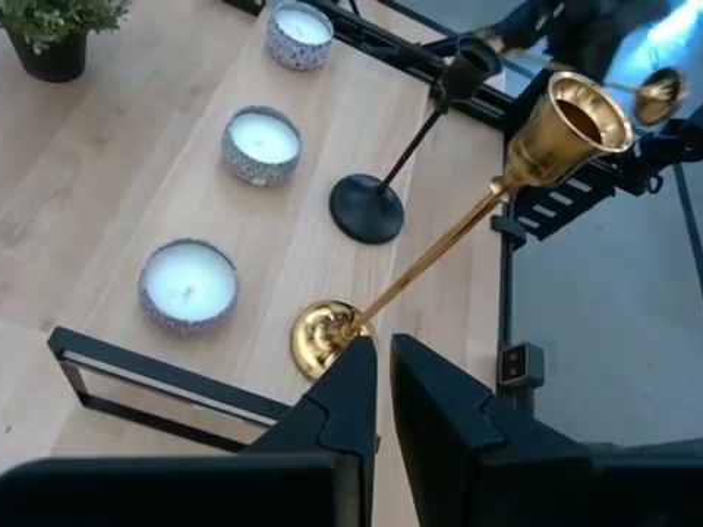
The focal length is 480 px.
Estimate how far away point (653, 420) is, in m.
1.775
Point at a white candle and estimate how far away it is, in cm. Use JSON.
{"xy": [264, 136], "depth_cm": 37.7}
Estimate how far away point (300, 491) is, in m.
0.035
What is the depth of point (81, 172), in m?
0.501
